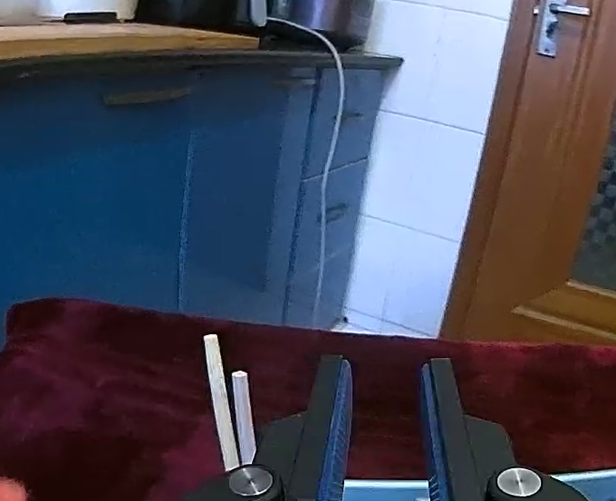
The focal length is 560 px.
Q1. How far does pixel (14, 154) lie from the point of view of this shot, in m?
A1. About 0.513 meters

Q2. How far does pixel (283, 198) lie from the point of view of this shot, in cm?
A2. About 110.1 centimeters

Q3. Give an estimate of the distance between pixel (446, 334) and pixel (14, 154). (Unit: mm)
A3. About 1260 millimeters

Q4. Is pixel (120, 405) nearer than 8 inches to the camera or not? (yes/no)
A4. No

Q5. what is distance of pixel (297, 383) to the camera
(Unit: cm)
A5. About 40.3 centimeters

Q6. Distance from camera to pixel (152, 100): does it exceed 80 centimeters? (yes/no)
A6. No

